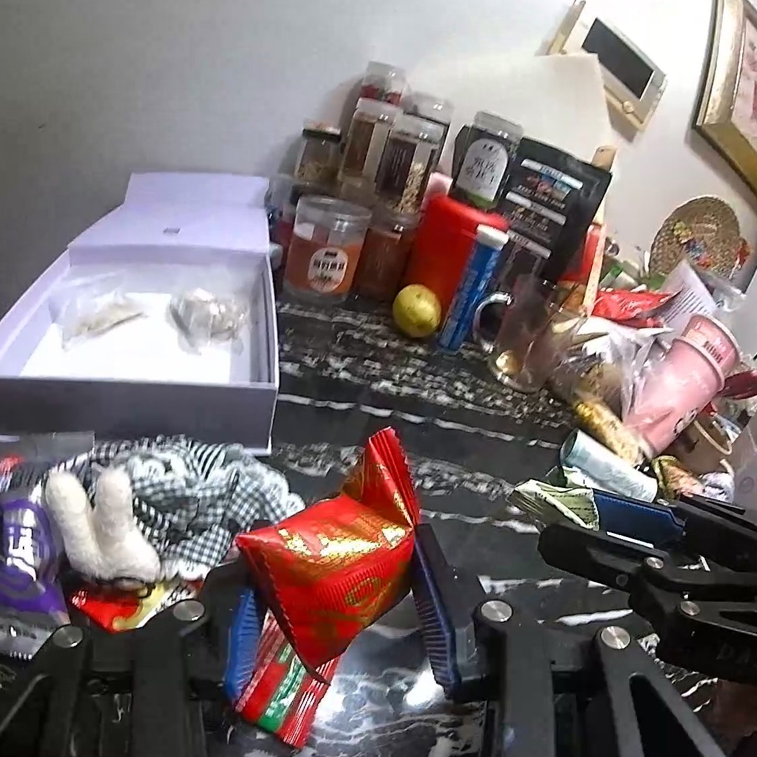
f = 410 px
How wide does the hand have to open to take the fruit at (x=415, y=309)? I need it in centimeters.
I'd estimate 5.7 centimeters.
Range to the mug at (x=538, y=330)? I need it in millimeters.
About 389 millimeters.
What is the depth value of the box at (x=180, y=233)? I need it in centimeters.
The box at (x=180, y=233) sits about 39.2 centimeters away.
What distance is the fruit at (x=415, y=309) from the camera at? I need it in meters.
That's 0.420 meters.
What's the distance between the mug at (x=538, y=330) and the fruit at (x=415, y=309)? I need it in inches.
approx 5.3 inches
